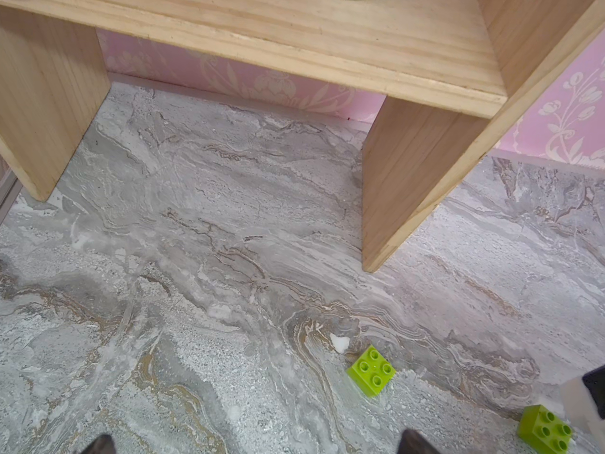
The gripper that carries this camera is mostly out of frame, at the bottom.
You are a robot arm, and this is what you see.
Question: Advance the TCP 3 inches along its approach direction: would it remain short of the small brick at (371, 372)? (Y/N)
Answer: Y.

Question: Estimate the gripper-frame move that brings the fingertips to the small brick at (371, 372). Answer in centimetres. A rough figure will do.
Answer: 11 centimetres to the right, 14 centimetres down and 17 centimetres forward.

